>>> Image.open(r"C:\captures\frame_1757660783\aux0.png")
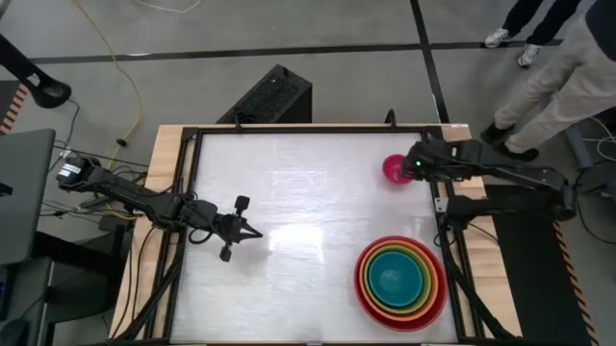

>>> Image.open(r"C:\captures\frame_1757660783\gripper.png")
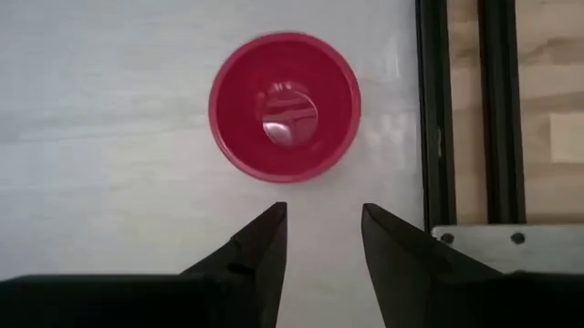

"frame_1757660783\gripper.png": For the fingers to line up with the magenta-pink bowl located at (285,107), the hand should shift 1.8 cm to the left.
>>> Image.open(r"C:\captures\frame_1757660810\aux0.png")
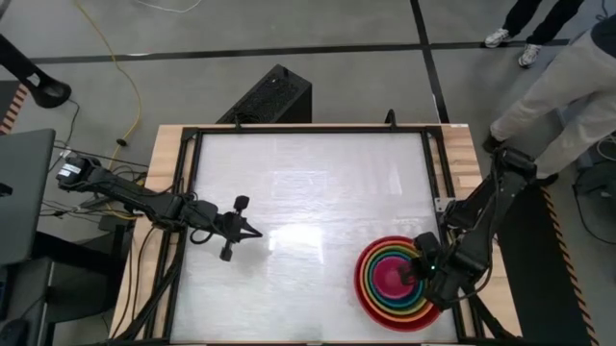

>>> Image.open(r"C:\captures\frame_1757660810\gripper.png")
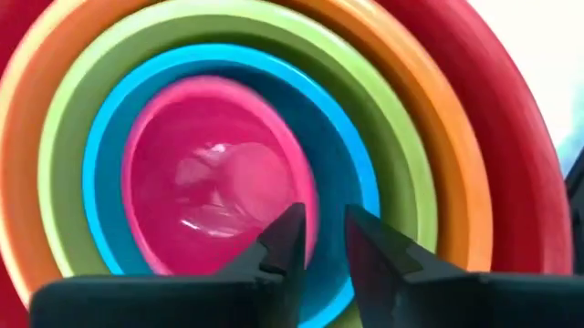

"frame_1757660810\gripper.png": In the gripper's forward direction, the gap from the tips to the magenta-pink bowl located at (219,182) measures 4.6 cm.
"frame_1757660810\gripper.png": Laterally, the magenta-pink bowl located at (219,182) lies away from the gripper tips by 4.9 cm to the left.
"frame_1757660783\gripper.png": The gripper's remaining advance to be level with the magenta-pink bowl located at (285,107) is 19.2 cm.
